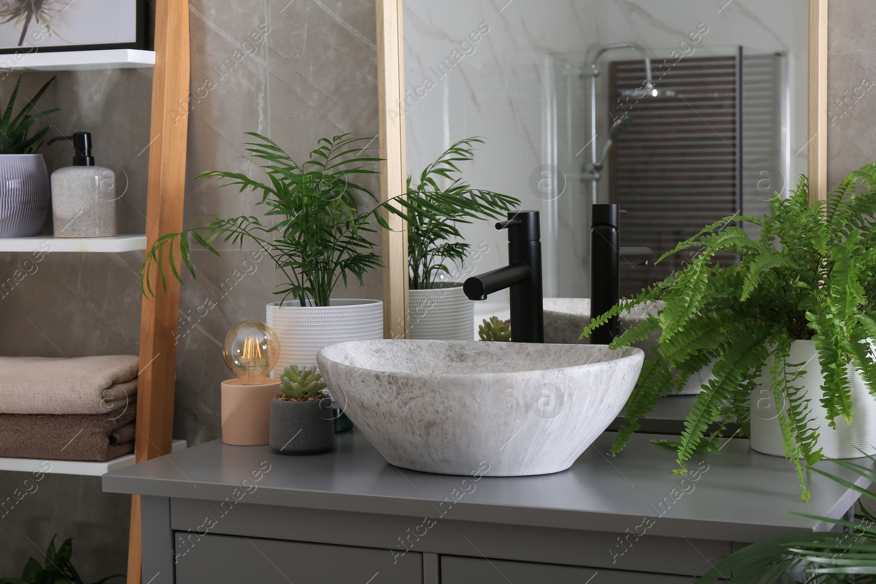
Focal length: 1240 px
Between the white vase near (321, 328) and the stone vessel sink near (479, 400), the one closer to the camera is the stone vessel sink.
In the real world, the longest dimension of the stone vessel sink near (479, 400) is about 0.3 meters.
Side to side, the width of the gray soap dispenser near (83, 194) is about 0.1 meters.
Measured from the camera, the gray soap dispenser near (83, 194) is 2.0 meters away.
